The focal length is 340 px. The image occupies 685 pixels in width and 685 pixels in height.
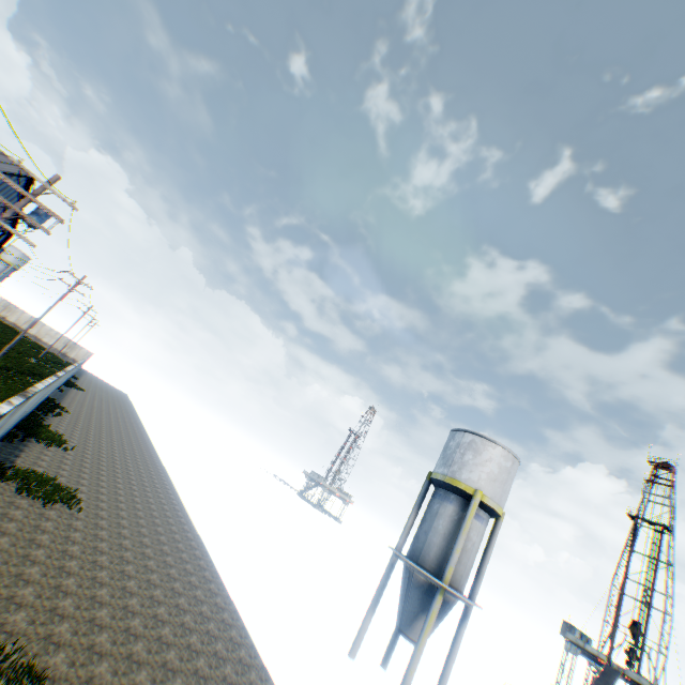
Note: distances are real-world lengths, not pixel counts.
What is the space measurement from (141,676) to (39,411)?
73.7 feet

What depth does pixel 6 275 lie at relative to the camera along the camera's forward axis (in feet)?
225

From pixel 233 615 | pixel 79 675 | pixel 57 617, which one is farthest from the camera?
pixel 233 615

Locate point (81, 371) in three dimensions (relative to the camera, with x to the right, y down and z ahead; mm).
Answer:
(-49604, 5602, 65188)

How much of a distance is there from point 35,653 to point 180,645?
4142 mm

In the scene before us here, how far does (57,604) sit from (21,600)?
850mm

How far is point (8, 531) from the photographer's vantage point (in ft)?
33.9

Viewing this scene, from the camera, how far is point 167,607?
11562 mm

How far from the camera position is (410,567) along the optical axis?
1764 cm

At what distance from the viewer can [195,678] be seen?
30.6 ft

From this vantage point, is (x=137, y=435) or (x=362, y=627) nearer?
(x=362, y=627)

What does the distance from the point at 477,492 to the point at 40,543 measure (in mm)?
18002

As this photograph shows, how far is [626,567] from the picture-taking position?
47.6m

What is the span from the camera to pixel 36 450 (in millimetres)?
17391

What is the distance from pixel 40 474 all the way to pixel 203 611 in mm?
8602

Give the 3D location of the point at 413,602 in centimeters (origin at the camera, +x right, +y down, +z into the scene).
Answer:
(351, 1279, 1688)

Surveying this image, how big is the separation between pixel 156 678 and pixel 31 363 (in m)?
42.6

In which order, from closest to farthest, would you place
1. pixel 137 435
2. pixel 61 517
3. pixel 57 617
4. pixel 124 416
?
pixel 57 617 → pixel 61 517 → pixel 137 435 → pixel 124 416

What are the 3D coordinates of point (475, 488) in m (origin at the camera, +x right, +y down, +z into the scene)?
(7.02, 7.69, 18.03)

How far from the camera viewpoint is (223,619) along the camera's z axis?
13.0 meters

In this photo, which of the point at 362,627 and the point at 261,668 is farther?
the point at 362,627

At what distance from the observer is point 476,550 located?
58.5 feet

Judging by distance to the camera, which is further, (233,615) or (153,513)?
(153,513)
